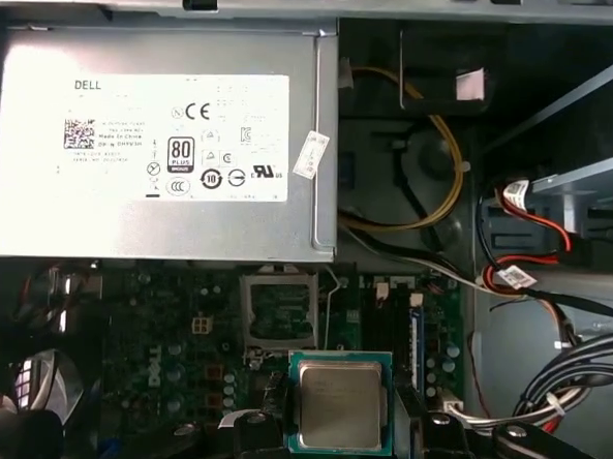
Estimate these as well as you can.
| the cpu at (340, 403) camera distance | 147 millimeters. |
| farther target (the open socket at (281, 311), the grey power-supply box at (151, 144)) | The open socket. |
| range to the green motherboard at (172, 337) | 270 millimeters. |
